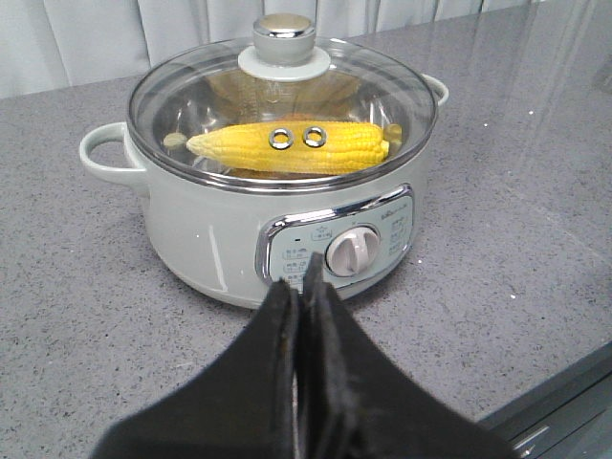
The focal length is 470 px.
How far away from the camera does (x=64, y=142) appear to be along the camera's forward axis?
0.57 m

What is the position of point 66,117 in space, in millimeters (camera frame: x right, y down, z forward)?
(-311, -118, 611)

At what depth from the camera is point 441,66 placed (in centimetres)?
74.4

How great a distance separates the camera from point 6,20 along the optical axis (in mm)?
594

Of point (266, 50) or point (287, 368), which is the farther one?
point (266, 50)

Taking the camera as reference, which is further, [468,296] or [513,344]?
[468,296]

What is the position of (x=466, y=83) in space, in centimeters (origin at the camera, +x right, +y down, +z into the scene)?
(23.5, -18.4, 69.7)

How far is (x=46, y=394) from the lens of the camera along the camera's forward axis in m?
0.32

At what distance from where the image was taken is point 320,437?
0.230 ft

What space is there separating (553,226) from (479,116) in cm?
21.5

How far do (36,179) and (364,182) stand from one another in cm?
38.9

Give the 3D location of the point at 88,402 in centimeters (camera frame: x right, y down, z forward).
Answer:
(-14.7, 13.0, 31.8)

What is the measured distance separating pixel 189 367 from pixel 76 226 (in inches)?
7.96

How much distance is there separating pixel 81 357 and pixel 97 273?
0.268ft

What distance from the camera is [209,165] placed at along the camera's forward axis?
424 mm

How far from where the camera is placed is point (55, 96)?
65.4 centimetres

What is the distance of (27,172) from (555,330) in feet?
1.76

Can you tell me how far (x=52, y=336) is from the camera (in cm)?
35.8

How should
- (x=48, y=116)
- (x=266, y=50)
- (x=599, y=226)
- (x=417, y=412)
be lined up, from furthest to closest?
(x=48, y=116) → (x=599, y=226) → (x=266, y=50) → (x=417, y=412)

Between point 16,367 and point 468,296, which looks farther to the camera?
point 468,296

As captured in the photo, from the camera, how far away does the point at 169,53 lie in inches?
28.02

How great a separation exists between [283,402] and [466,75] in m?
0.74

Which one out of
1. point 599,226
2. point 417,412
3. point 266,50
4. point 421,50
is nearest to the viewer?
point 417,412
